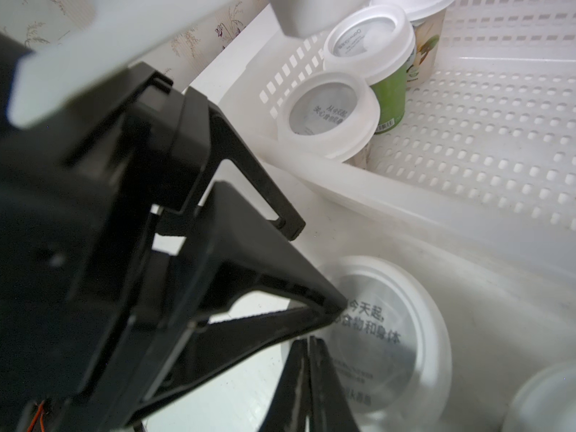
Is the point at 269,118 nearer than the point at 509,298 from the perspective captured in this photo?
No

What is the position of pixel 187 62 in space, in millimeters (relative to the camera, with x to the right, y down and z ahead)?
(-217, -311, 538)

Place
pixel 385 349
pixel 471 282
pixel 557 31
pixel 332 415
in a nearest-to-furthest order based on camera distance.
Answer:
pixel 332 415, pixel 385 349, pixel 471 282, pixel 557 31

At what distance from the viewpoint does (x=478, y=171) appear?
0.184m

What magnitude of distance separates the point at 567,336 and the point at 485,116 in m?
0.167

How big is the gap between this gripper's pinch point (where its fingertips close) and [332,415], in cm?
3.5

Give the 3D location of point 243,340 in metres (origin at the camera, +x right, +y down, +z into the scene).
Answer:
(-0.016, 0.041, 0.088)

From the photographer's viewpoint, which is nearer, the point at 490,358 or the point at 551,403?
the point at 551,403

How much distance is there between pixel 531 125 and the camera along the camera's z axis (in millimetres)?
184

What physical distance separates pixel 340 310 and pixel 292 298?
0.027 metres

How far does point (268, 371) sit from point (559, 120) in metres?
0.291

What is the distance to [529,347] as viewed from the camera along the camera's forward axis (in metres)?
0.128

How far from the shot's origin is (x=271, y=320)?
94 mm

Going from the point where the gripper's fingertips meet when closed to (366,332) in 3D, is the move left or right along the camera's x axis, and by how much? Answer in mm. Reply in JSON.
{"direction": "right", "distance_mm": 27}

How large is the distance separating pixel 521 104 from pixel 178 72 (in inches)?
23.15

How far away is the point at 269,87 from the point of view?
0.193 metres

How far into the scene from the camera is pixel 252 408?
0.574 feet

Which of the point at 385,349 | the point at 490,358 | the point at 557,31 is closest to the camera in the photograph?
the point at 385,349

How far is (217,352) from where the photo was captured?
0.084 metres

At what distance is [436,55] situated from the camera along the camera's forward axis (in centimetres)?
24.7

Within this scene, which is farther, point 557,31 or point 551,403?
point 557,31

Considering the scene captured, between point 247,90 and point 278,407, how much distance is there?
183mm

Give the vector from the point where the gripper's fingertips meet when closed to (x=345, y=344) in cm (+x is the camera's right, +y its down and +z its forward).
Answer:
(1.9, 0.2, 0.8)

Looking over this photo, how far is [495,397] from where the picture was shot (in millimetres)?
125

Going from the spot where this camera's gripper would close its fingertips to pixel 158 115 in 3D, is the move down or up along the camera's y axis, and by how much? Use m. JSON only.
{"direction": "up", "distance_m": 0.075}

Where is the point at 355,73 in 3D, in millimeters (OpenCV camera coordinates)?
(51, -99, 178)

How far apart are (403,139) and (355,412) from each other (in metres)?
0.214
